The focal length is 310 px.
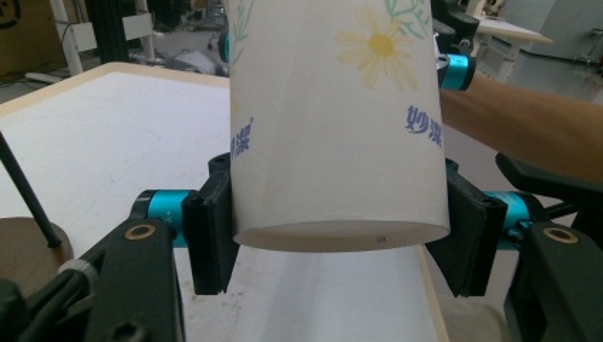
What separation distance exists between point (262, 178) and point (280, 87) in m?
0.018

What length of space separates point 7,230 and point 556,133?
0.472 meters

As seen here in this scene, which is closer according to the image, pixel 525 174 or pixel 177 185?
pixel 177 185

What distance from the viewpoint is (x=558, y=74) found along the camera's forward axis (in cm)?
398.6

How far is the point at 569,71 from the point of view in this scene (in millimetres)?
4218

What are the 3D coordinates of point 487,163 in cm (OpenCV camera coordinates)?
(113.4, -4.7, 187.8)

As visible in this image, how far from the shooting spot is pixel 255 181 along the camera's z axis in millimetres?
62

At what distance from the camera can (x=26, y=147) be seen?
340mm

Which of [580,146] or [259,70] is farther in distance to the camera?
[580,146]

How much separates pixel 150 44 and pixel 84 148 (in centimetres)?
252.0

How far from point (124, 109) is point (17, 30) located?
7.145ft

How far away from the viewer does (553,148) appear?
29.4cm

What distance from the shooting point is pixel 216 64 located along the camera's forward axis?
2010 mm

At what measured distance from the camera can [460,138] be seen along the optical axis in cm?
213.8

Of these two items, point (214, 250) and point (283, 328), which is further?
point (283, 328)

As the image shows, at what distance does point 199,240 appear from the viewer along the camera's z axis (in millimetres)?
66

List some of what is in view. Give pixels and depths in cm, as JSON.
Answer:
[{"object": "cup", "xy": [334, 121], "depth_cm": 5.7}]

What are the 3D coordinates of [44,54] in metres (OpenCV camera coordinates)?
(-1.715, -0.774, 2.044)
